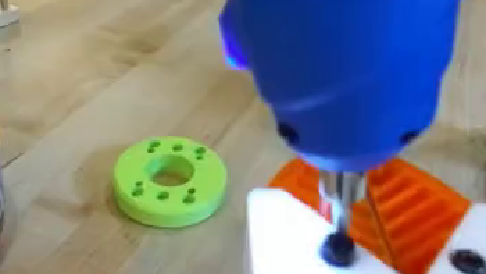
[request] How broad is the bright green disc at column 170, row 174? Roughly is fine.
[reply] 3 in
